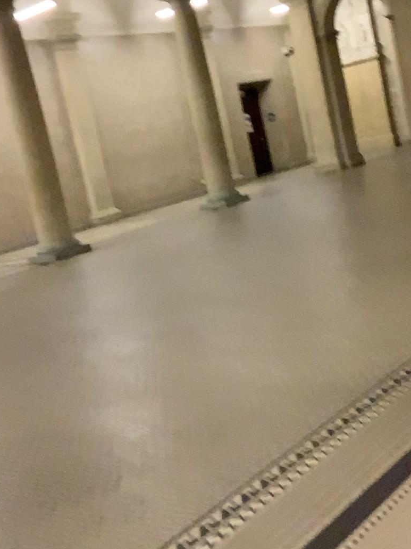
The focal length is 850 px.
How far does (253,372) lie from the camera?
478 centimetres

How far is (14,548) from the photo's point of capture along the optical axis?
11.0ft

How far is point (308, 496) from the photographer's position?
3.25 meters

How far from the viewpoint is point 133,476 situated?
3.80 m

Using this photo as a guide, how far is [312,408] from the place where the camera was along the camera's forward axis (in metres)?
4.09

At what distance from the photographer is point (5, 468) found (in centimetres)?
426

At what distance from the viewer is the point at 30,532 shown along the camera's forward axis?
3.48 meters

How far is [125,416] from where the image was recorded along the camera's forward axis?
15.1 feet
